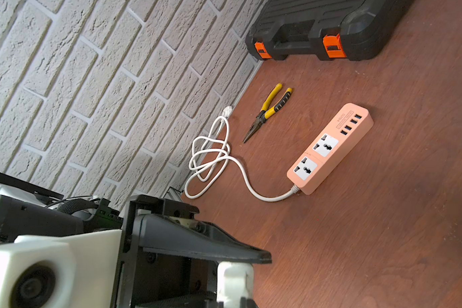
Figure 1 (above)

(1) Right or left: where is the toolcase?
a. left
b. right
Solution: b. right
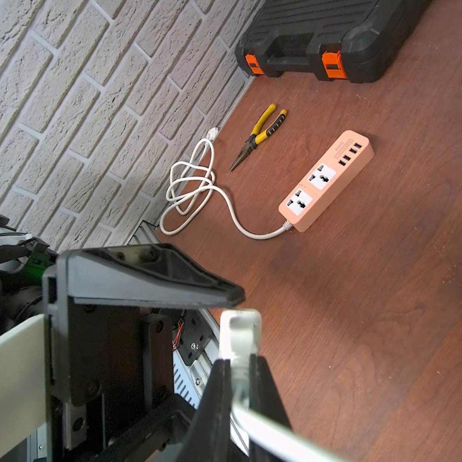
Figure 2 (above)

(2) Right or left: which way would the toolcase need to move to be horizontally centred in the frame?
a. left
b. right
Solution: a. left
